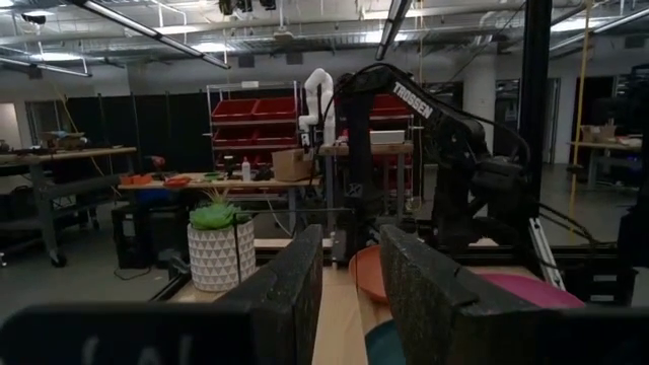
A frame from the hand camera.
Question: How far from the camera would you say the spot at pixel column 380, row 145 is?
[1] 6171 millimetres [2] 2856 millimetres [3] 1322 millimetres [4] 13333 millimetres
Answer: [2] 2856 millimetres

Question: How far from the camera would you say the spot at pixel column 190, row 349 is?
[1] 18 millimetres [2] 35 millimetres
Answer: [2] 35 millimetres

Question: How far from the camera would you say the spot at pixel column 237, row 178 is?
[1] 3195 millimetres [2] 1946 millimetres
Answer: [1] 3195 millimetres

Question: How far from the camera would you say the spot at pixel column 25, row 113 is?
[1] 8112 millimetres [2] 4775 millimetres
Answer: [2] 4775 millimetres

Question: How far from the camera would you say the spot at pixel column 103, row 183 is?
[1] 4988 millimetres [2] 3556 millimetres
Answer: [2] 3556 millimetres

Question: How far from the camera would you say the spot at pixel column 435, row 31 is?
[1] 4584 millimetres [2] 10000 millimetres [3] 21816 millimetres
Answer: [1] 4584 millimetres

